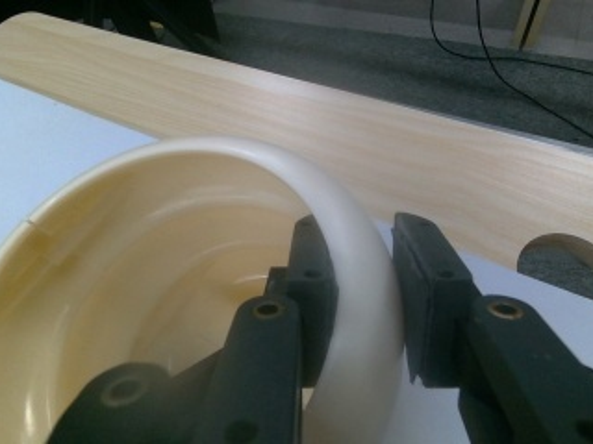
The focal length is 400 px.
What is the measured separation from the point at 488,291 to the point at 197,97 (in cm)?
24.9

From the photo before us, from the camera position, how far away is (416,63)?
4.031ft

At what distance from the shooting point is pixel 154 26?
1473 mm

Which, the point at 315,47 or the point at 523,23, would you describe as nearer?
the point at 523,23

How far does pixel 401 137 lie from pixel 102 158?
193 millimetres

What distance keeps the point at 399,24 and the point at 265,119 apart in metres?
1.252

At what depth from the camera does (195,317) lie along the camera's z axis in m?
0.175

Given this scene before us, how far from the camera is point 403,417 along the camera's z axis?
0.159 meters

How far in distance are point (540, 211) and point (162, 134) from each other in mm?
257

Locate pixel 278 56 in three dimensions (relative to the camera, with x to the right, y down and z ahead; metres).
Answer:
(-0.057, -0.562, 1.368)

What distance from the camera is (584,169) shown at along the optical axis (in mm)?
224

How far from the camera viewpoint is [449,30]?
4.171 feet

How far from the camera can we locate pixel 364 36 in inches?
52.74

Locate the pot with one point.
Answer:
[119, 278]

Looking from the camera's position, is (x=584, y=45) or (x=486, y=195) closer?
(x=486, y=195)

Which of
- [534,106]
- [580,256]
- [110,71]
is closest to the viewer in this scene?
[580,256]

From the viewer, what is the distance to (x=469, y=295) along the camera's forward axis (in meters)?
0.071

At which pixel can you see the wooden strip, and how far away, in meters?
(397, 158), 0.253 meters

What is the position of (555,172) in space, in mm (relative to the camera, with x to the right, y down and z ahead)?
(153, -29, 227)
